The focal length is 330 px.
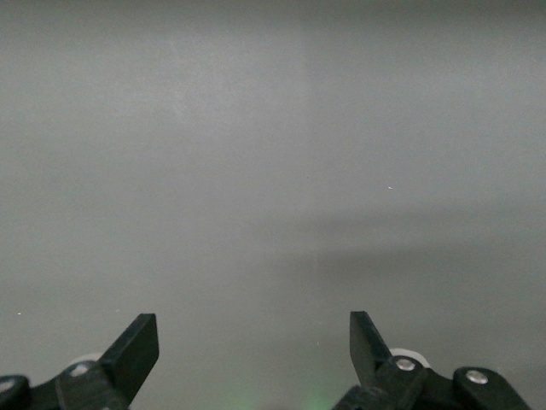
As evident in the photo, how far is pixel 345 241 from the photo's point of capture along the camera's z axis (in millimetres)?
595

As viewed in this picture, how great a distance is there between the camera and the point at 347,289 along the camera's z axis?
24.15 inches

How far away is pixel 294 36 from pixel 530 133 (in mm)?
431

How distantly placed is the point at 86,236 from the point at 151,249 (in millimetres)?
119

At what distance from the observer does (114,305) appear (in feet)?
2.03

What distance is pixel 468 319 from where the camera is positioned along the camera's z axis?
0.63m

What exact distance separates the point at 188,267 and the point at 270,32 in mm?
425

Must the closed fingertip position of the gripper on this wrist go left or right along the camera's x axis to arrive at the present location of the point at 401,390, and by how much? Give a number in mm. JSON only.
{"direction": "right", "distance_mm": 46}

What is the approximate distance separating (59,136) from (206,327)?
16.82 inches

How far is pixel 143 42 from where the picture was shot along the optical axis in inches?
20.77

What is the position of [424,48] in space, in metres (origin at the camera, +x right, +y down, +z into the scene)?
(0.241, -0.259, 0.530)

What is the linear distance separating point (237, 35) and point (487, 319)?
68.3 centimetres

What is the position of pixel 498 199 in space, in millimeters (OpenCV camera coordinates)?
(395, -16, 581)

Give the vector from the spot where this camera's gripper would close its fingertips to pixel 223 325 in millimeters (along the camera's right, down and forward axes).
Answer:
(-88, 161, 464)

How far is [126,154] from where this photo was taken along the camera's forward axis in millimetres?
563

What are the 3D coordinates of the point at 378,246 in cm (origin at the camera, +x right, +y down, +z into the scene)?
(18.6, 6.8, 59.7)

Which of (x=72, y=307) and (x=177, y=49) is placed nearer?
(x=177, y=49)

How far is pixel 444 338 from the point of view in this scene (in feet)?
2.08

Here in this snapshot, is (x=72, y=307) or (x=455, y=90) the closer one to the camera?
(x=455, y=90)

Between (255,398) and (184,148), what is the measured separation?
50.7 centimetres

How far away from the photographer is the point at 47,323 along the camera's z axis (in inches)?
24.65

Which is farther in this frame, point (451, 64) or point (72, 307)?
point (72, 307)

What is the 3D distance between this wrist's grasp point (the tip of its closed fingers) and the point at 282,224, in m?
0.43

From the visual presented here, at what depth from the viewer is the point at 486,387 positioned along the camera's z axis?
0.09 meters

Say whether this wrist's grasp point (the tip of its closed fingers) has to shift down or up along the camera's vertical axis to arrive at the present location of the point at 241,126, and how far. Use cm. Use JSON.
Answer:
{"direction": "up", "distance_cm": 19.9}
